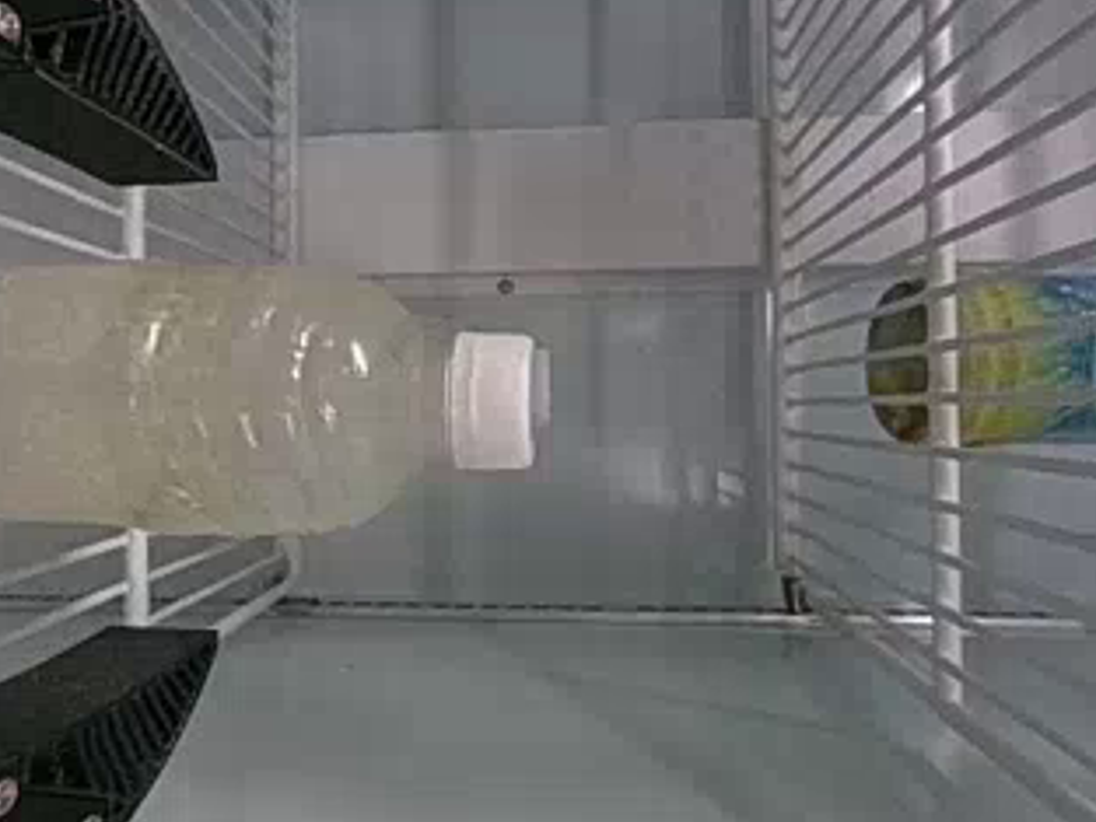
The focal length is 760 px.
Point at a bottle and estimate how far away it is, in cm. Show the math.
Location: (159, 397)
Endpoints: (203, 271), (203, 533)
Size in pixels = 533 - 271 = 262 px
Real size ≈ 5.7 cm
Distance from the camera = focal length · real size / size in pixels = 760 · 5.7 / 262 = 16.5 cm
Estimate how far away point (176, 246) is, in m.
0.44
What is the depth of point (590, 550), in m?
0.45
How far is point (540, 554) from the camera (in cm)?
45.3
